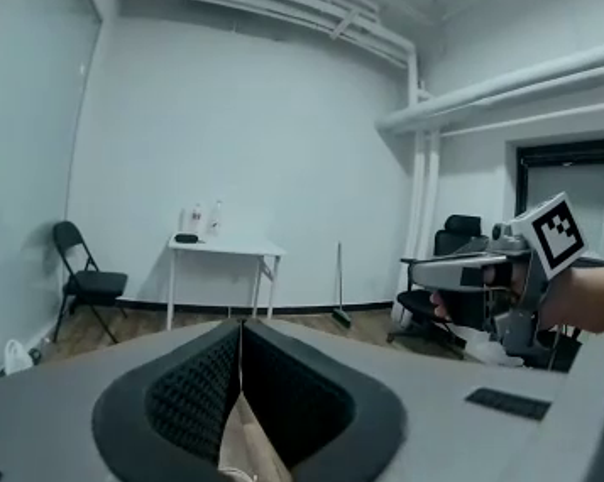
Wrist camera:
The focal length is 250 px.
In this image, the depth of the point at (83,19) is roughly 2.9 ft.
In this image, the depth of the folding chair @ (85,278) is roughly 4.6 ft.
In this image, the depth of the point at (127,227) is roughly 5.8 ft.
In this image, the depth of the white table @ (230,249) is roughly 5.5 ft.
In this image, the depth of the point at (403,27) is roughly 7.8 ft.
